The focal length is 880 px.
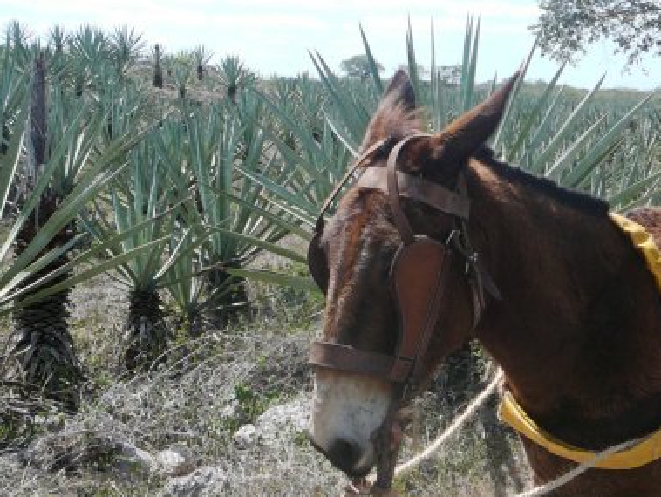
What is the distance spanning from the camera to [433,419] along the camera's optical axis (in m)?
5.24

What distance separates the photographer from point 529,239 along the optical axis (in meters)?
1.99

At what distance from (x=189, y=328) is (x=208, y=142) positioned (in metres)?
1.80

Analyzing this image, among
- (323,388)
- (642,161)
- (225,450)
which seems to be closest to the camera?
(323,388)

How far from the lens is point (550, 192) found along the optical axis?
2138 millimetres

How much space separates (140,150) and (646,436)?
17.9 ft

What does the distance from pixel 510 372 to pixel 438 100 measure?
131 inches

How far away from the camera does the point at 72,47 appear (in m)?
24.3

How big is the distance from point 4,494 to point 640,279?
310 centimetres

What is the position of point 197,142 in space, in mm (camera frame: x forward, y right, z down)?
(6662, -983, -797)

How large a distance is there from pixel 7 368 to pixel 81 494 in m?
1.62

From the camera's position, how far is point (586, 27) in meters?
34.7

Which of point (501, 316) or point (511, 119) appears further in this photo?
point (511, 119)

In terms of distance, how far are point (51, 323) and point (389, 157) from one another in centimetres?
415

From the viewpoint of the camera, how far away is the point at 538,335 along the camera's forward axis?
199 centimetres

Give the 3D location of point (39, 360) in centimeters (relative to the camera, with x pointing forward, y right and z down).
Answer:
(546, -172, 66)

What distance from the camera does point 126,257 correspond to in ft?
15.7

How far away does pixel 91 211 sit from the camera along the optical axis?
23.7 ft

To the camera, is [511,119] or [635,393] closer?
[635,393]

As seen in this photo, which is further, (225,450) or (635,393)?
(225,450)

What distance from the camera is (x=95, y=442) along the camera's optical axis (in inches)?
184

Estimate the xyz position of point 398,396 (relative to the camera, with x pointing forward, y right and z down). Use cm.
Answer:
(175, 14, 29)

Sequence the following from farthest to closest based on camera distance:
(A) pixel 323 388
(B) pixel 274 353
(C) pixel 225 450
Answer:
(B) pixel 274 353, (C) pixel 225 450, (A) pixel 323 388
